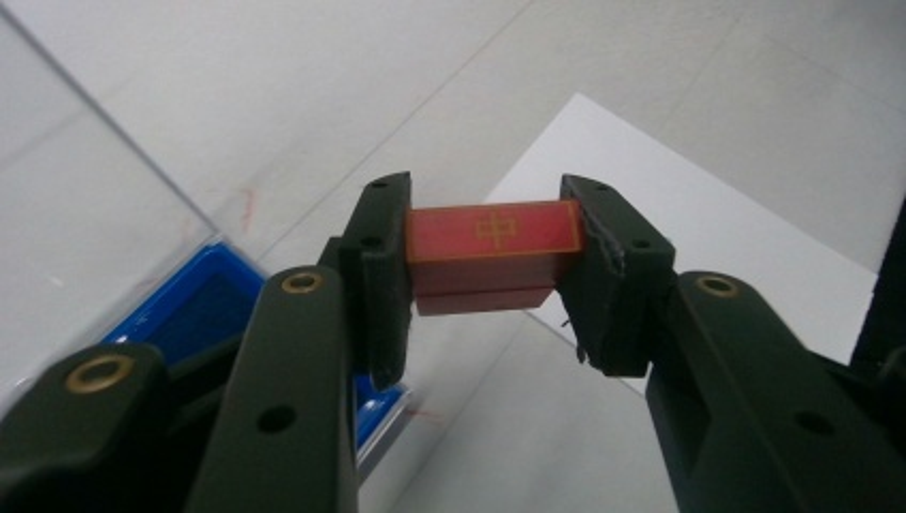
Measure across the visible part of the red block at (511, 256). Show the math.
Actual size ≈ 3.0 cm
Edge pixels: (409, 262), (580, 252)
Apparent size = √((580 - 409)² + (262 - 252)²) = 171 px
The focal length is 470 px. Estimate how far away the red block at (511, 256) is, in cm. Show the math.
Distance = focal length × actual size / apparent size = 470 × 3.0 / 171 = 8.2 cm
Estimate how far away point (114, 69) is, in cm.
20.2
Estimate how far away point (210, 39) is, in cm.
21.4
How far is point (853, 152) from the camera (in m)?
0.22
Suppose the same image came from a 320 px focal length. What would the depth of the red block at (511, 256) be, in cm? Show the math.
Distance = focal length × actual size / apparent size = 320 × 3.0 / 171 = 5.6 cm
